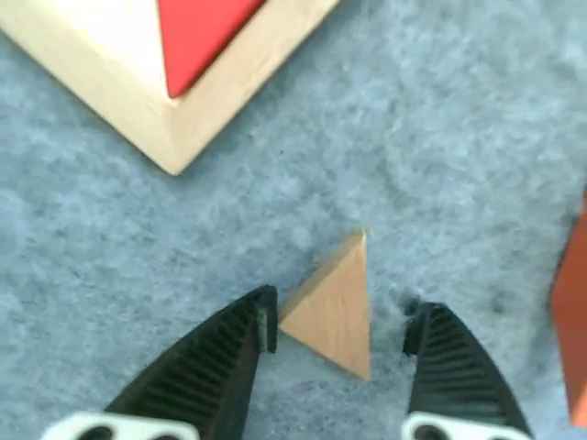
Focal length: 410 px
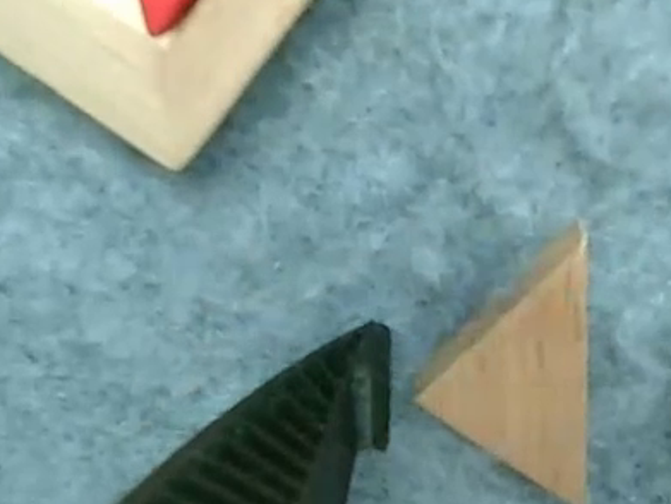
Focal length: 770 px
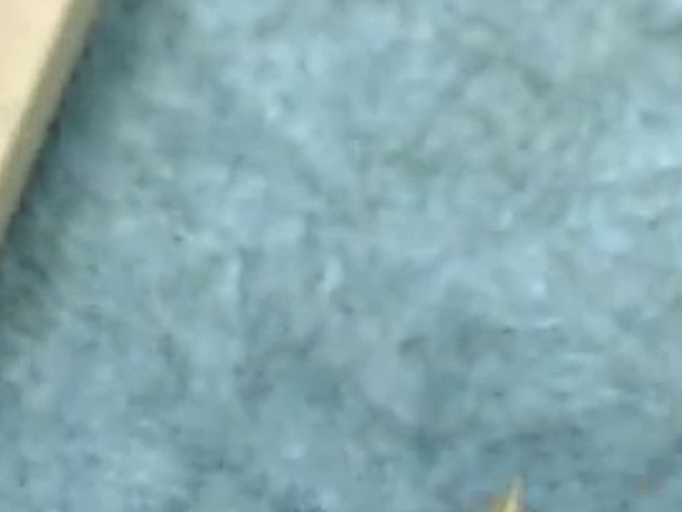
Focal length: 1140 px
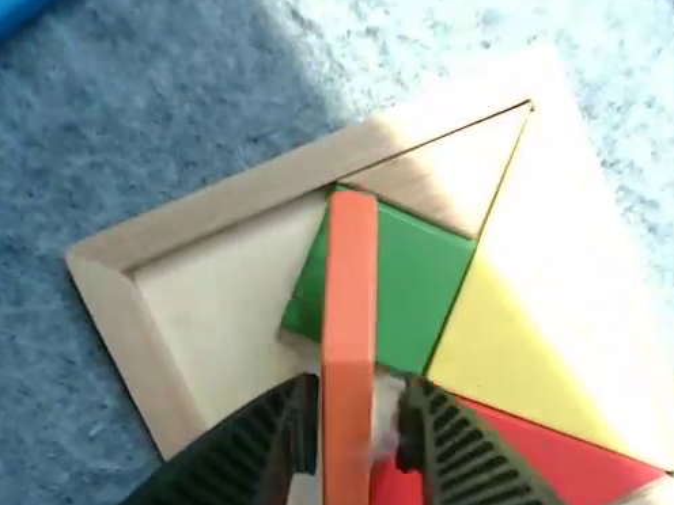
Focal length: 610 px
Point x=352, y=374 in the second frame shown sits 4.2 inches from the camera.
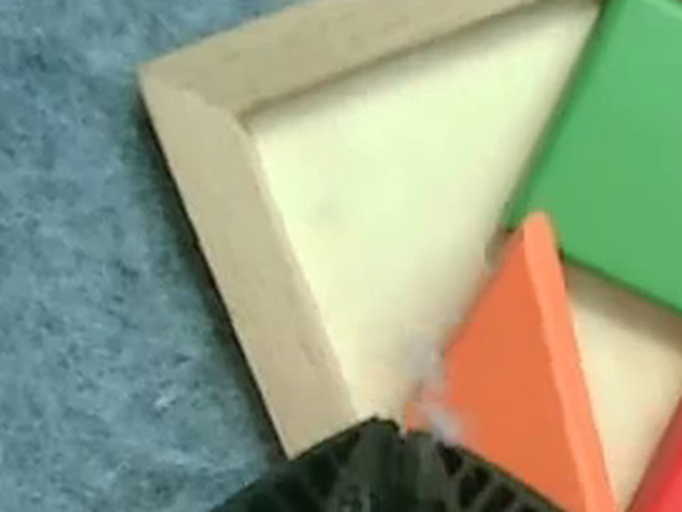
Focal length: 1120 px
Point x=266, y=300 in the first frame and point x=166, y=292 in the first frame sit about 1.2 inches from each other.
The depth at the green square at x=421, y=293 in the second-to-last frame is 5.6 inches.
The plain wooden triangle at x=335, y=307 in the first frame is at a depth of 4.4 inches.
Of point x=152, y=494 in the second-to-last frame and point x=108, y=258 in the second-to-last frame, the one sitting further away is point x=108, y=258 in the second-to-last frame.
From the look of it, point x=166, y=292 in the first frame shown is 4.6 inches from the camera.
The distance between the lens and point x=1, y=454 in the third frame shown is 4.6 inches.
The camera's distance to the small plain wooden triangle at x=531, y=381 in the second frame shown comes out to 4.4 inches.
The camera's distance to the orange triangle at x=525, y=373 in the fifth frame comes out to 5.5 inches.
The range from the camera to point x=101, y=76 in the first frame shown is 3.4 inches.
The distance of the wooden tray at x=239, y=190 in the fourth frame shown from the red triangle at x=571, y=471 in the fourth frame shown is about 4.1 inches.
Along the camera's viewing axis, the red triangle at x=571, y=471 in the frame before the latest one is 5.7 inches out.
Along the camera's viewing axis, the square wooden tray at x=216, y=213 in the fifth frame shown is 5.8 inches out.
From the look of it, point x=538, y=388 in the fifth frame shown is 5.4 inches from the camera.
